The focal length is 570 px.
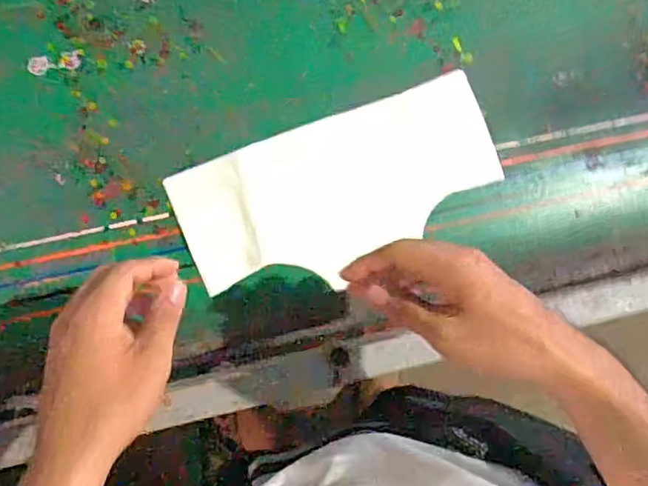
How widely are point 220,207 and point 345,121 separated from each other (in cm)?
14.0

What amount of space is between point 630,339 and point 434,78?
3.665 ft

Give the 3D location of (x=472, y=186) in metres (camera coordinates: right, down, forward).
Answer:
(0.139, -0.053, 0.532)

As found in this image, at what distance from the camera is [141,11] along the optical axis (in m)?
0.526

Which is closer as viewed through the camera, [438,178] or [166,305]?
[166,305]

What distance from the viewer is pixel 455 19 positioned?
0.548 meters

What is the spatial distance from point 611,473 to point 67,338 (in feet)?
1.123

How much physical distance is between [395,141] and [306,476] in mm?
299

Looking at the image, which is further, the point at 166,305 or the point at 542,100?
the point at 542,100

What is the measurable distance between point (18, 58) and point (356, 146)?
0.312 meters

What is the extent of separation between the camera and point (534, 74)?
1.806 feet

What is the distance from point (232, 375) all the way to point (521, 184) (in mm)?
321

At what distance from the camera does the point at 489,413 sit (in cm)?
47.7

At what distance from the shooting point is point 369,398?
0.508 m

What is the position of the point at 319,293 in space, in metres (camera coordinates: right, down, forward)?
(-0.004, 0.045, 0.514)

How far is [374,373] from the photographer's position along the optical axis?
0.510 metres

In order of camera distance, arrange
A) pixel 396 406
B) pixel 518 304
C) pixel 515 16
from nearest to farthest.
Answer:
pixel 518 304
pixel 396 406
pixel 515 16

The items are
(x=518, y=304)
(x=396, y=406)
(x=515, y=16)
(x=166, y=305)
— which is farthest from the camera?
(x=515, y=16)

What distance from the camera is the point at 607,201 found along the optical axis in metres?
0.546

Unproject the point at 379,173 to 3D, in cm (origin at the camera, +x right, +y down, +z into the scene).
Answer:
(5.1, -6.4, 52.5)

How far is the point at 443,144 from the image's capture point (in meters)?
0.534

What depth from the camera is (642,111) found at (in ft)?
1.809

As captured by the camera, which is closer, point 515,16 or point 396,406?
point 396,406
